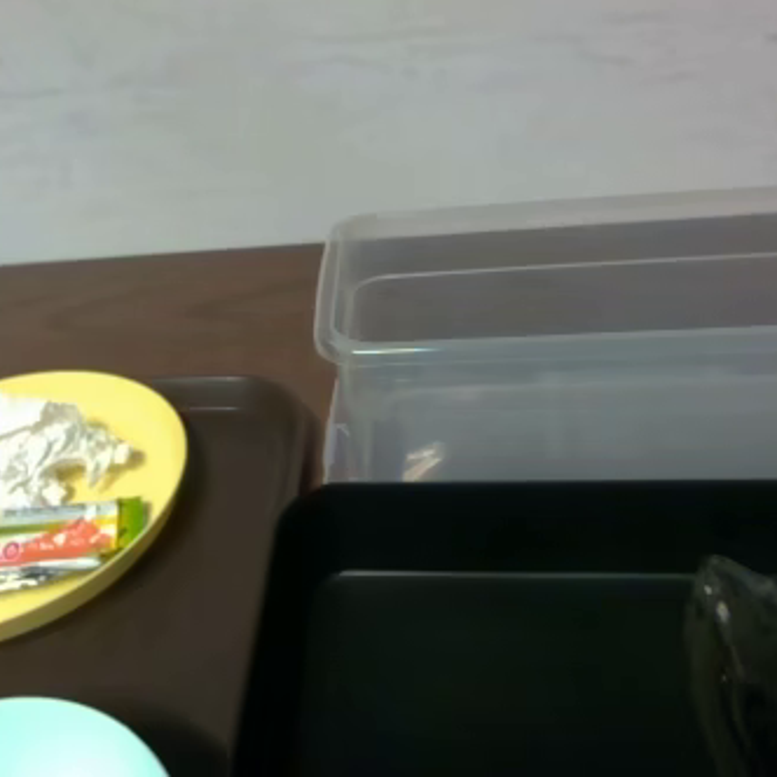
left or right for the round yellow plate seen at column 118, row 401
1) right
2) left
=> 2
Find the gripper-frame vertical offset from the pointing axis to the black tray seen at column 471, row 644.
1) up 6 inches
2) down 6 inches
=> 2
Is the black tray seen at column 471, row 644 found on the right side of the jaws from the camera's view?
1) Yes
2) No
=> 1
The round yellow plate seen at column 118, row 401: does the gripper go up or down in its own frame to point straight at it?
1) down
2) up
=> 1
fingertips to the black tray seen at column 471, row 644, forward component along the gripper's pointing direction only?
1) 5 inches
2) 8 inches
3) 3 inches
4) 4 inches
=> 1
